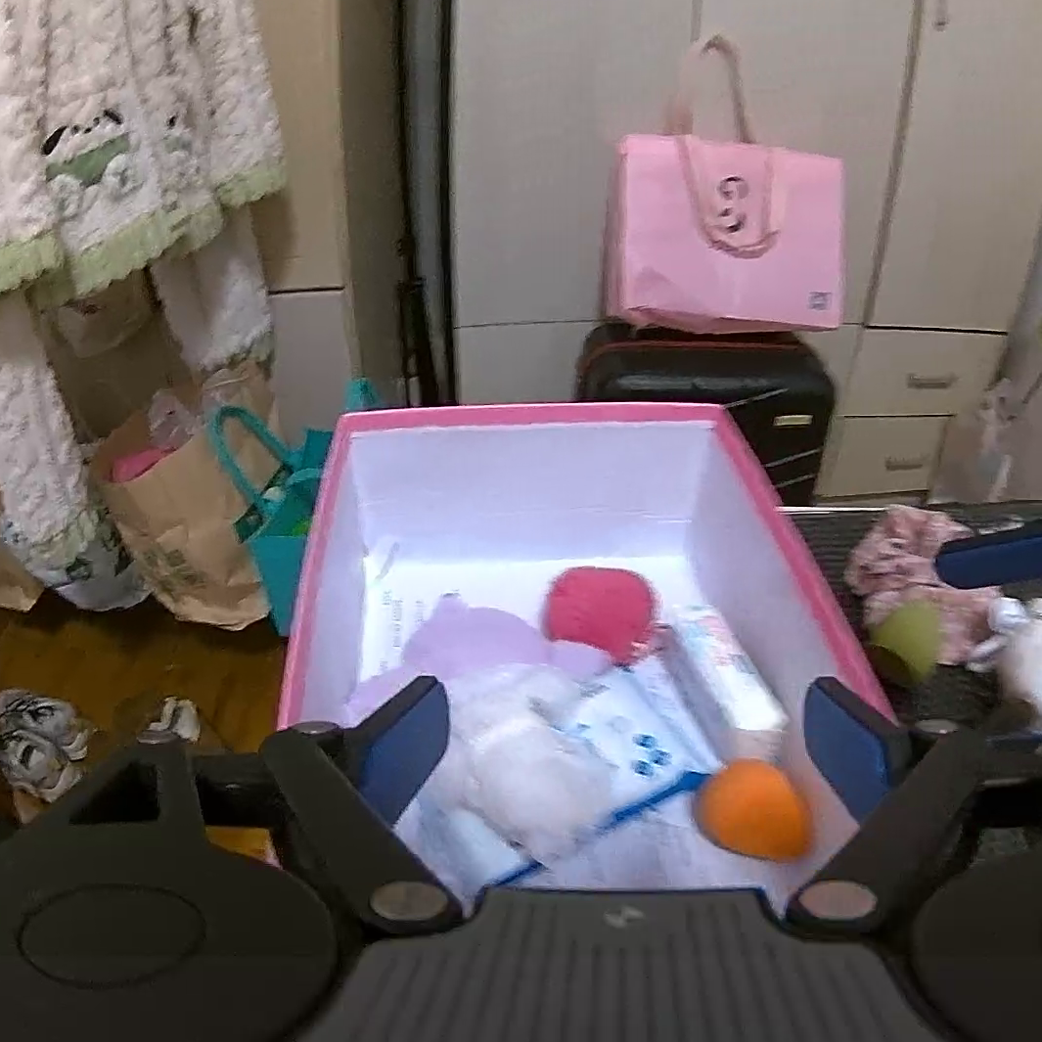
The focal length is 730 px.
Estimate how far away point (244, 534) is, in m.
0.95
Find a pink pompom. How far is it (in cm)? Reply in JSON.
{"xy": [590, 606], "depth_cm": 37.1}
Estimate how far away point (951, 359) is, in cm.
126.9
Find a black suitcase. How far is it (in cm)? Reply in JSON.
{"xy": [769, 381], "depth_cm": 97.0}
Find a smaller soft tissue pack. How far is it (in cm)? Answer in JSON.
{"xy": [715, 676], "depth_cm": 33.0}
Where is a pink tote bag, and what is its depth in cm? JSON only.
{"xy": [726, 239], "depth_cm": 92.9}
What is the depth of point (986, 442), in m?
1.26
